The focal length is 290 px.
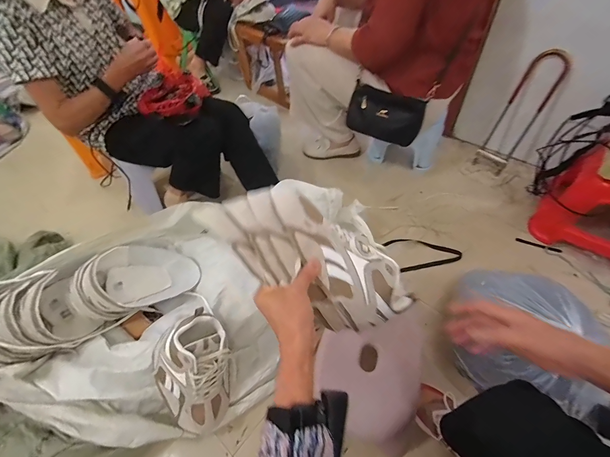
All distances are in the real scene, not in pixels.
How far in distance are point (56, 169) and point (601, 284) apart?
2648 mm

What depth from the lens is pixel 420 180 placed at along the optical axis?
3.681ft

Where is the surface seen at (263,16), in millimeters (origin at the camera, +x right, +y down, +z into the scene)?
(-194, -980, 1333)

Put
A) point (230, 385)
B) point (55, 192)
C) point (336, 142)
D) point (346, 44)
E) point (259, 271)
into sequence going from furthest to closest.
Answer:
point (55, 192)
point (336, 142)
point (346, 44)
point (230, 385)
point (259, 271)

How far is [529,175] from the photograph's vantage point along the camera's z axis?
1113 mm

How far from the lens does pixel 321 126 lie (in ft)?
3.812

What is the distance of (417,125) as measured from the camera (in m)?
0.913

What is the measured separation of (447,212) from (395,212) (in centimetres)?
18.3

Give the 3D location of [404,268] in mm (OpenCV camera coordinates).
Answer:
(299, 120, 867)

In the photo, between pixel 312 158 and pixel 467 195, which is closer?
pixel 467 195

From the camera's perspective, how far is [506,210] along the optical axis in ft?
3.385

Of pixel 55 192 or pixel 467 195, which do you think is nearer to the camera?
pixel 467 195

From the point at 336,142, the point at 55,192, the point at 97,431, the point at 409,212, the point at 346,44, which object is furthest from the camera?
the point at 55,192

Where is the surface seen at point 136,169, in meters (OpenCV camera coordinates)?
(-0.603, -0.209, 1.032)

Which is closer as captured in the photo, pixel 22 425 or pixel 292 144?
pixel 22 425

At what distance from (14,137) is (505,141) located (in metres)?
2.554

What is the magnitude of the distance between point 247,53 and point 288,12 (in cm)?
29.4

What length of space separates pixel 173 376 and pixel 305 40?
101.5cm

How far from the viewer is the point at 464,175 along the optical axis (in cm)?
114.5

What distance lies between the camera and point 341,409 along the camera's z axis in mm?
334

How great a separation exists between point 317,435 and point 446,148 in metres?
1.196

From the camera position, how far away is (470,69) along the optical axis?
95.3 cm

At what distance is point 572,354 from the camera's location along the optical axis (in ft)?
1.041
